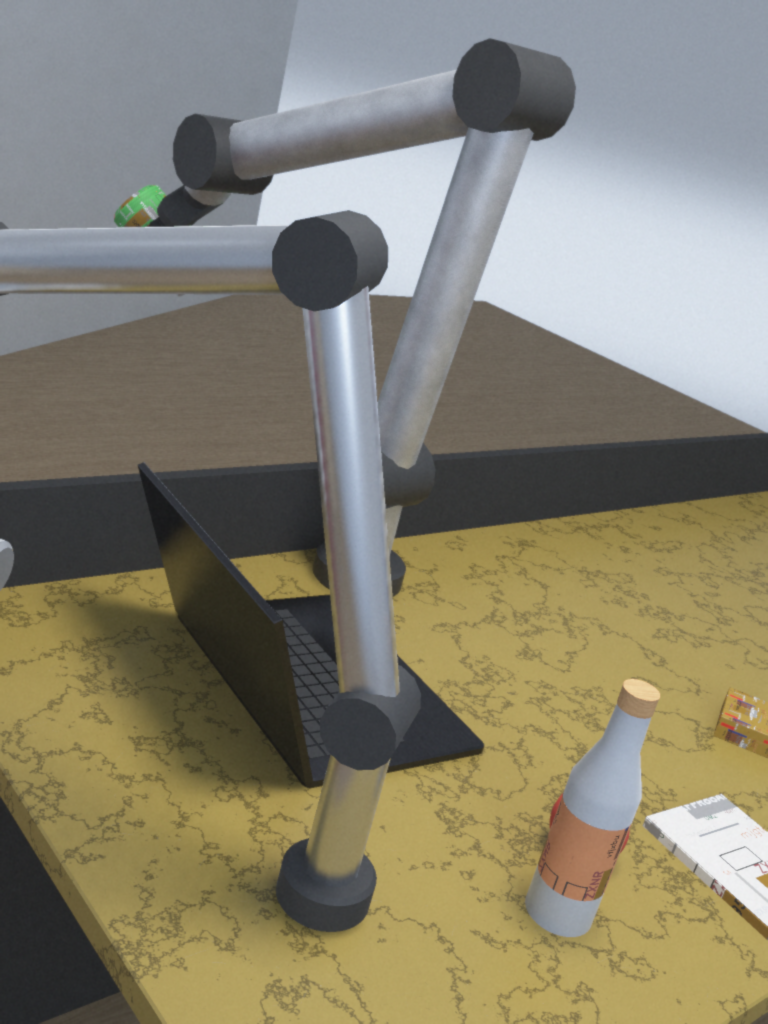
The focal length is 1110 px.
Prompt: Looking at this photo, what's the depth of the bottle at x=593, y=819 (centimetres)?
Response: 90

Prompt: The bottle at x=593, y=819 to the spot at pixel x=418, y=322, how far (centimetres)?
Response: 62

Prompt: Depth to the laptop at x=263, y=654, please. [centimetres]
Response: 99

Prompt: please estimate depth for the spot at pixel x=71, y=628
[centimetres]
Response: 120

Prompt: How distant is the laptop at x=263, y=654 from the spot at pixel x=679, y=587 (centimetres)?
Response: 89

